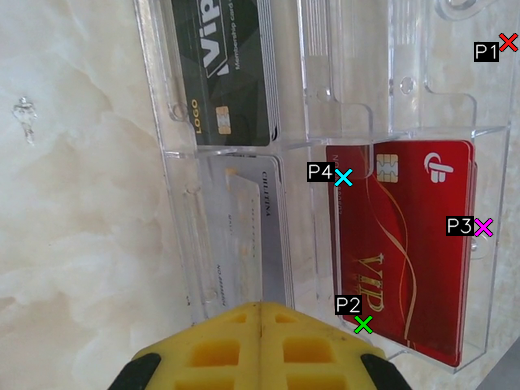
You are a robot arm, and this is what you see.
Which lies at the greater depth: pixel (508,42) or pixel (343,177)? pixel (508,42)
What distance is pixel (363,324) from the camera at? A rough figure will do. 15 cm
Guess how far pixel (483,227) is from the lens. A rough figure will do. 33 cm
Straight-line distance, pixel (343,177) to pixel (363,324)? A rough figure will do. 7 cm
